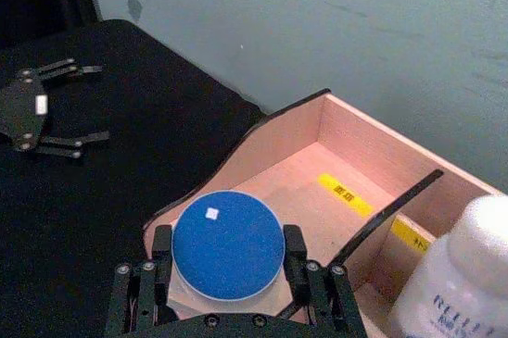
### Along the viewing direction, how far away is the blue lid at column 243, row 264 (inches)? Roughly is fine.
6 inches.

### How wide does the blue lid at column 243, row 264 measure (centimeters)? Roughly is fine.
5 centimeters.

